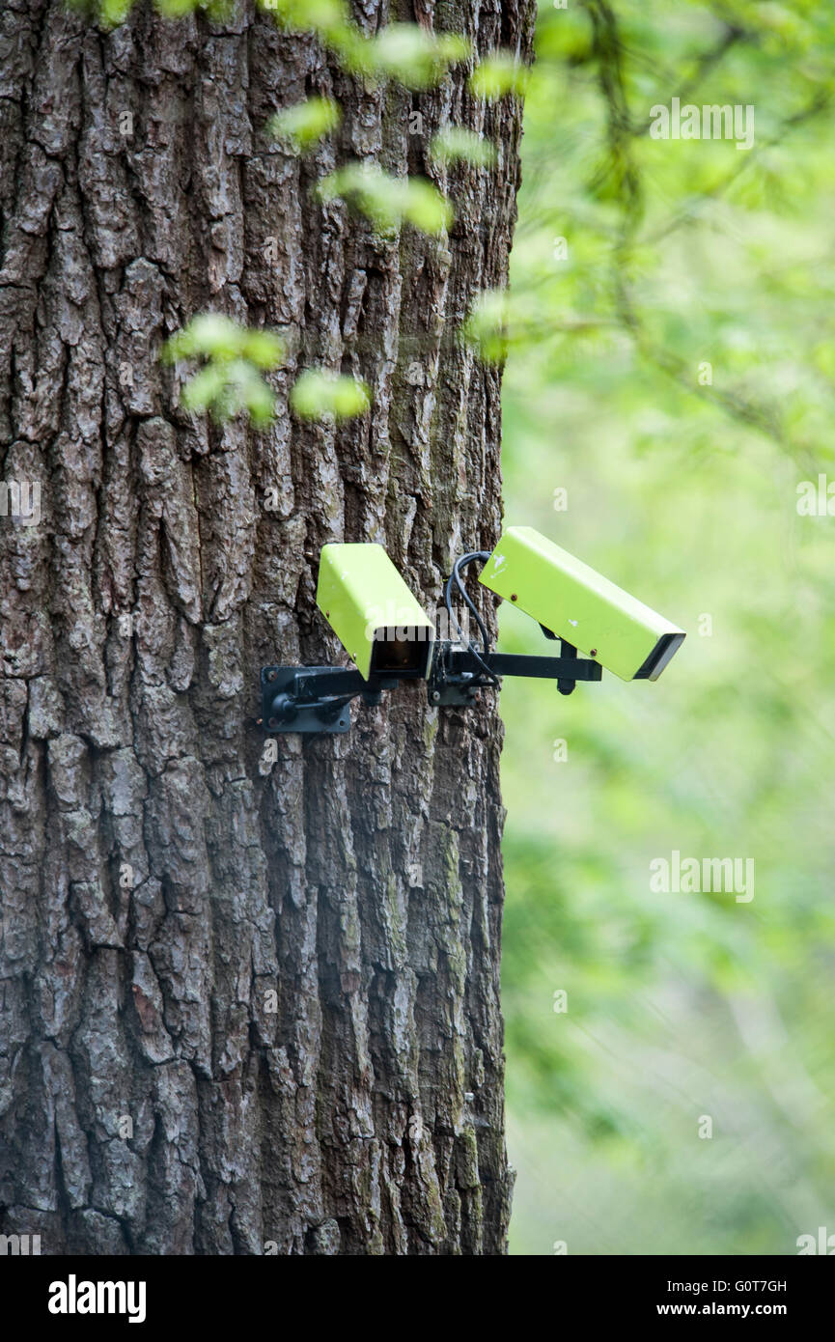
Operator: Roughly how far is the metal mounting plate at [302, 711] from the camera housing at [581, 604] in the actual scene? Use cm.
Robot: 37.0cm or so.
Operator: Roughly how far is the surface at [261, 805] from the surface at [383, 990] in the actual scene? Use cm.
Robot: 29.1cm or so.
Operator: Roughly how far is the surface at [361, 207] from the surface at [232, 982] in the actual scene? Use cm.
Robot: 96.9cm or so.
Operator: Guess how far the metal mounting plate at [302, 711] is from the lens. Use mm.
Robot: Maybe 1542mm.
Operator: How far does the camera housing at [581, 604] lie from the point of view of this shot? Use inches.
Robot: The depth is 55.3in.
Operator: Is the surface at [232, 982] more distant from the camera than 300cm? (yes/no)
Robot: no
